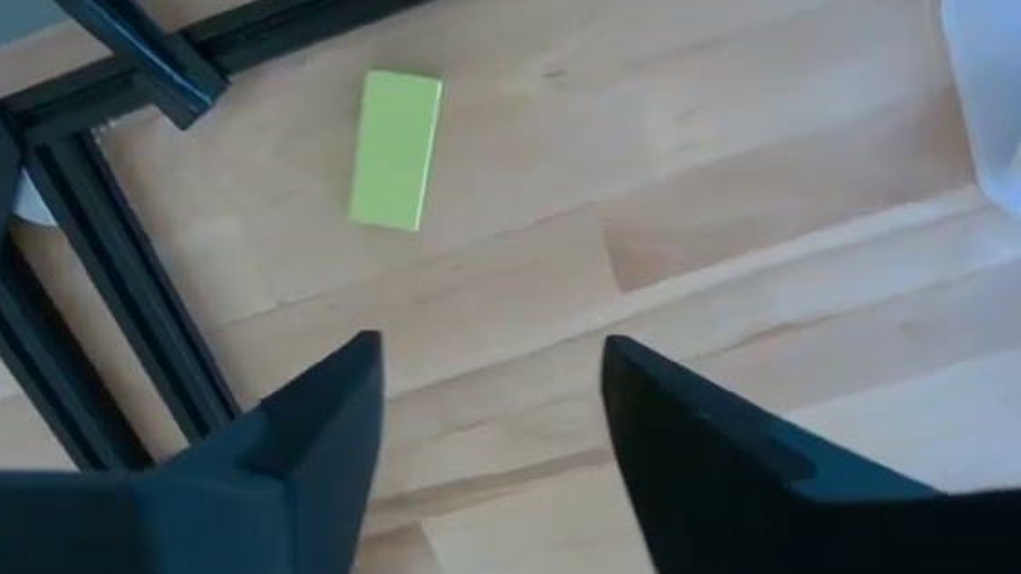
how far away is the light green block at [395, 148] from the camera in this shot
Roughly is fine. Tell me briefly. About 232 mm from the camera.
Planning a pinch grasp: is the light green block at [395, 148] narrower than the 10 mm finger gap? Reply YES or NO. NO
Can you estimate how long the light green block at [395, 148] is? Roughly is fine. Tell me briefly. Probably 60 mm.
